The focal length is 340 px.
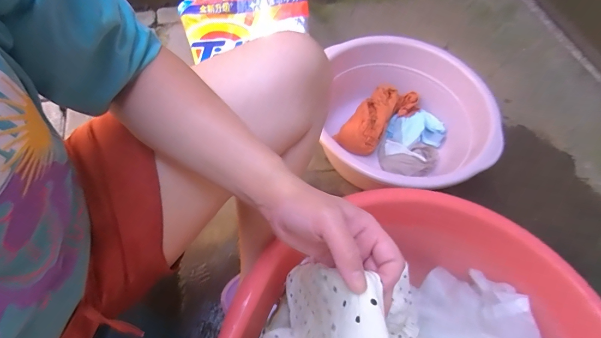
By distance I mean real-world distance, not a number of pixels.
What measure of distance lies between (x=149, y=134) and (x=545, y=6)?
4.026ft

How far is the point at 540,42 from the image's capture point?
1.005 m

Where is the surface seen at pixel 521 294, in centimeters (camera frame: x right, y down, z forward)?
(36.1, 20.5, 55.1)

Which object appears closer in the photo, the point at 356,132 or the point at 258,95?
the point at 258,95

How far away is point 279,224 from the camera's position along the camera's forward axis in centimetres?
30.4

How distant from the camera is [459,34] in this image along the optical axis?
1.104m

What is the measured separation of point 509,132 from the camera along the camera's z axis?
2.974 ft

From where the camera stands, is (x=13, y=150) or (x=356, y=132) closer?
(x=13, y=150)

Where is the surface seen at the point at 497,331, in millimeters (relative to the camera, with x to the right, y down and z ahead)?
(302, 249, 517)

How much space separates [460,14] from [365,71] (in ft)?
1.528

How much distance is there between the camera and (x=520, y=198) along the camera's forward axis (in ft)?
2.671

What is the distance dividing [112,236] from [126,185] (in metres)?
0.059

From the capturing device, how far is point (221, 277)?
27.00 inches

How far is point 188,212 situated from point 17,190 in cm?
22.9

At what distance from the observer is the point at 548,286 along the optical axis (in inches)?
20.47

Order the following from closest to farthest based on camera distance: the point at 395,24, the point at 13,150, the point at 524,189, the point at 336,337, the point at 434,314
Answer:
the point at 13,150
the point at 336,337
the point at 434,314
the point at 524,189
the point at 395,24

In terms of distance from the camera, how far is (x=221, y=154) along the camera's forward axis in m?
0.330

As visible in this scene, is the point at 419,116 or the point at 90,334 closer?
the point at 90,334

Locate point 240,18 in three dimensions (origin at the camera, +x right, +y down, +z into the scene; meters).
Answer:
(-0.156, -0.389, 0.874)

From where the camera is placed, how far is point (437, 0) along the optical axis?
111.3cm

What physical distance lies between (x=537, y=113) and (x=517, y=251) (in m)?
0.562

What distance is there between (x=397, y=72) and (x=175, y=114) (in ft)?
2.230

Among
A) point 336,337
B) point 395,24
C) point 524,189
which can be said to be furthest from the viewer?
point 395,24
